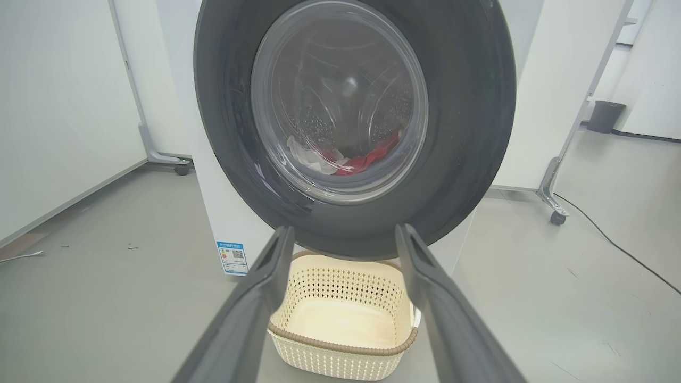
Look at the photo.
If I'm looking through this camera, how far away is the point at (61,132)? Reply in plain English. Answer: 32 inches, roughly.
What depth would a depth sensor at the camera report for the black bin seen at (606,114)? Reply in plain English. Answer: It's roughly 97 inches from the lens.
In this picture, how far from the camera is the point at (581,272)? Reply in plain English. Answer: Looks like 32 inches.
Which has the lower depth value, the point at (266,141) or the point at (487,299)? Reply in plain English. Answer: It's the point at (266,141).
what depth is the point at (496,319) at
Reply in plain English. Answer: Looks like 25 inches.
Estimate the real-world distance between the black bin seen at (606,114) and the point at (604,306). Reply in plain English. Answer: The distance is about 113 inches.
